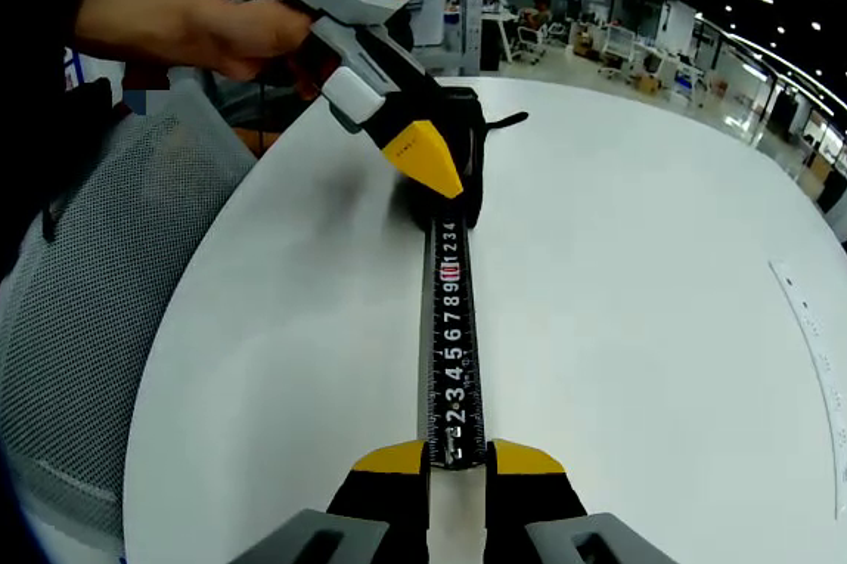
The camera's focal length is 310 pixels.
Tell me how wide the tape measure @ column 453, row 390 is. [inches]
approx. 0.9 in

